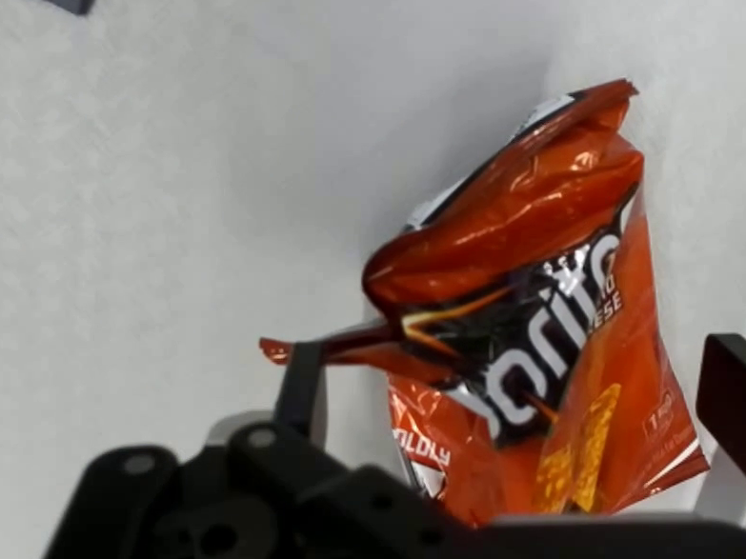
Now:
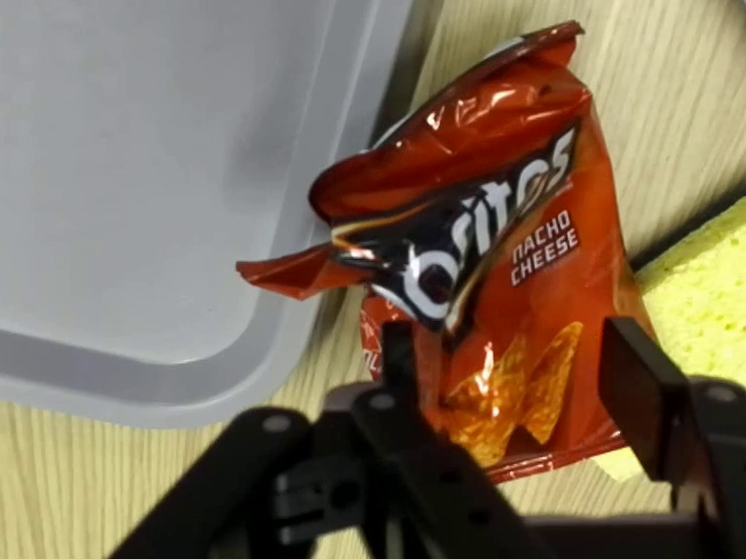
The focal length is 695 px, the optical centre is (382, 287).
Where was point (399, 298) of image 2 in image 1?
moved
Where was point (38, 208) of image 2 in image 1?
hidden
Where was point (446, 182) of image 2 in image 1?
moved
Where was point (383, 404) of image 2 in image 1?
on the gripper
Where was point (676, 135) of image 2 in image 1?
out of view
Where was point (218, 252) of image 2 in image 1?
out of view
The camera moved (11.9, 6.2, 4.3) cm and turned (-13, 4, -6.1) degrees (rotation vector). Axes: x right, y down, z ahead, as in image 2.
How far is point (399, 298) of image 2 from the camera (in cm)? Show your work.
In image 1: it moved, so can't triangulate
Depth by eye: about 15.7 cm
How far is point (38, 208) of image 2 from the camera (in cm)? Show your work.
In image 1: hidden, so can't triangulate
Depth by eye: about 22.9 cm
